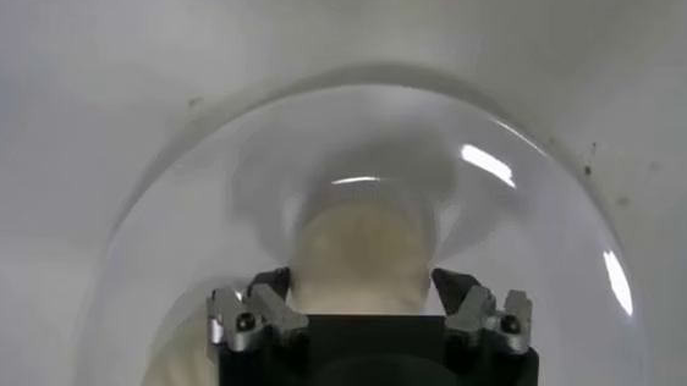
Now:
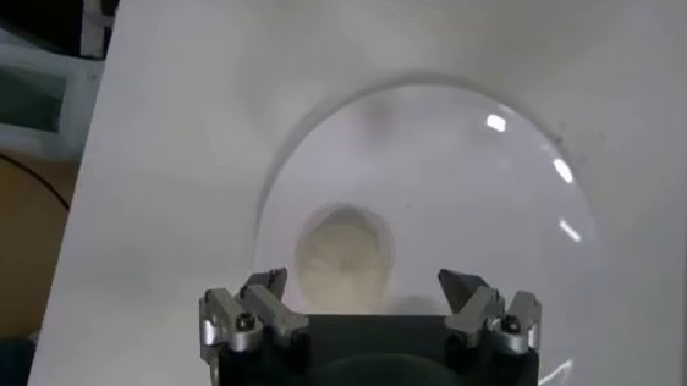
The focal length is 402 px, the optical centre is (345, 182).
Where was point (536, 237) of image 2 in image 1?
[545, 323]
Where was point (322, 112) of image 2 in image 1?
[209, 124]
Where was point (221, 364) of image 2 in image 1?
on the gripper
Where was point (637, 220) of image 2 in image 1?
out of view
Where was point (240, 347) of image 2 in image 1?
on the gripper
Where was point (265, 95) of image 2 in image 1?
[118, 96]
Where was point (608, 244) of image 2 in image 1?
[656, 330]
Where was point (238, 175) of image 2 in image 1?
[71, 224]
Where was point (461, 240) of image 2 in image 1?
hidden
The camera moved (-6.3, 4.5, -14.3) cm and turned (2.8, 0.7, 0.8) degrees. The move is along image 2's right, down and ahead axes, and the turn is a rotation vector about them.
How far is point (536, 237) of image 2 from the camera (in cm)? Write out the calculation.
In image 1: (545, 323)
Lens distortion: small
Without the rotation = (545, 323) rotated by (-2.8, -0.7, -0.8) degrees = (545, 342)
Parallax in y = 342 − 237 = 105 px
Pixels from centre = 342 − 182 = 160 px
Depth = (focal length × move down − pixels from centre × move ahead) ÷ parallax = (402 × 4.5 − 160 × (-14.3)) ÷ 105 = (1809 − (-2288)) ÷ 105 = 4097 ÷ 105 = 39.0 cm
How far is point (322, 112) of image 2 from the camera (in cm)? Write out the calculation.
In image 1: (209, 124)
Lens distortion: small
Without the rotation = (209, 124) rotated by (-2.8, -0.7, -0.8) degrees = (204, 146)
Parallax in x = 204 − 322 = -118 px
Pixels from centre = 204 − 345 = -141 px
Depth = (focal length × move right − pixels from centre × move ahead) ÷ parallax = (402 × (-6.3) − (-141) × (-14.3)) ÷ (-118) = (-2532.6 − 2016.3) ÷ (-118) = -4548.9 ÷ (-118) = 38.5 cm
